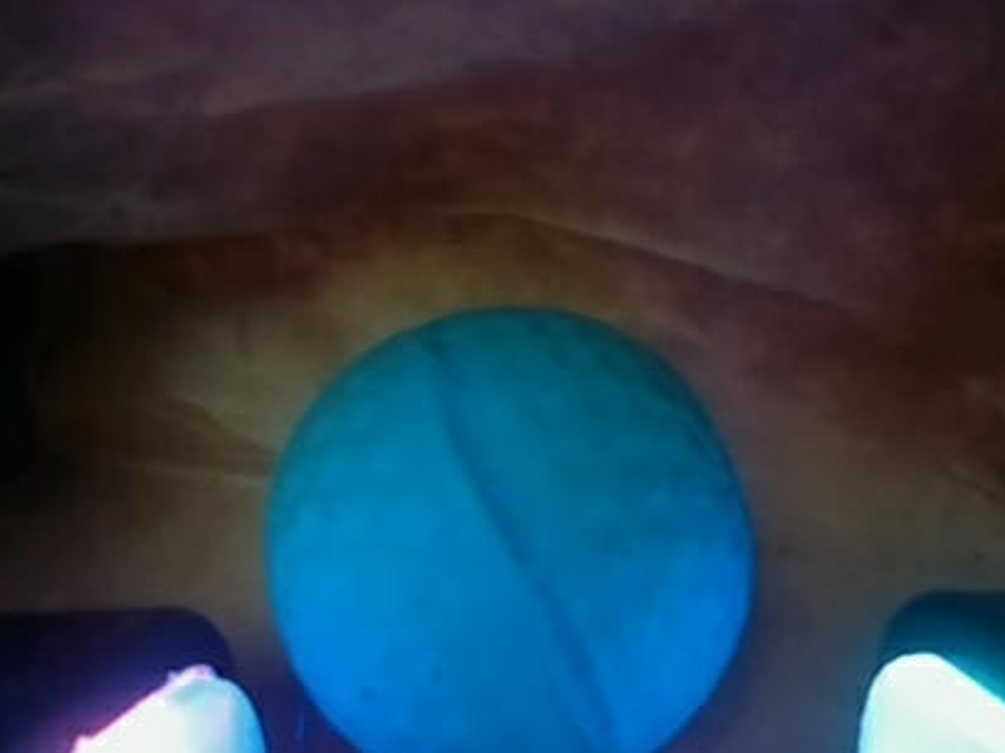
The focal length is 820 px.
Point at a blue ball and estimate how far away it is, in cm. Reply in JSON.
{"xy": [504, 556], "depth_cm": 5.5}
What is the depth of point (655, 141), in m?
0.071
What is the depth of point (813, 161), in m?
0.070
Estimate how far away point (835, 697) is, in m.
0.079
